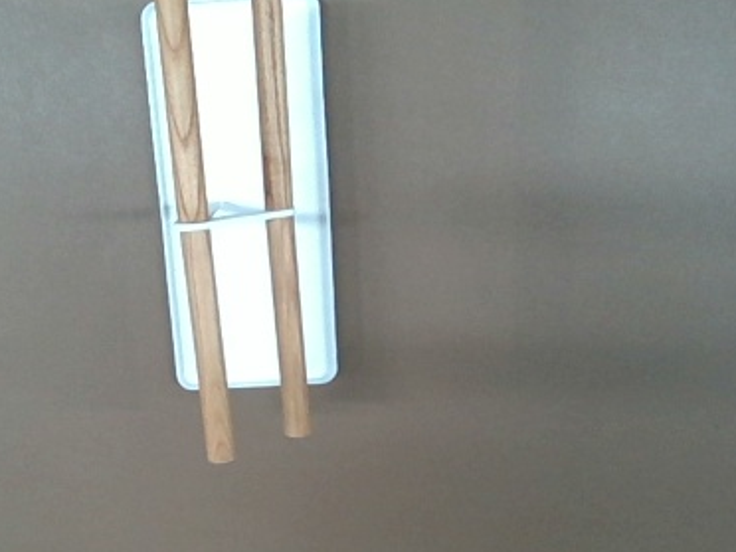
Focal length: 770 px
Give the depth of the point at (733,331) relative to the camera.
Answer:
That's 526 millimeters.
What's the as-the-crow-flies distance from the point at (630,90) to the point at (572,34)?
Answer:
Approximately 49 millimeters.
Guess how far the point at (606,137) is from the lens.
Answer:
Estimated at 497 millimeters.
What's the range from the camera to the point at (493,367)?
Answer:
It's about 517 millimeters away.
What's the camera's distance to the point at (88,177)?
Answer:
Estimated at 475 millimeters.
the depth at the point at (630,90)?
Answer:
Roughly 493 millimeters from the viewpoint.
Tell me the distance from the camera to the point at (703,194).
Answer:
About 508 millimeters.
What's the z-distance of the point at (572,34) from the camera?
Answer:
Depth: 485 millimeters.
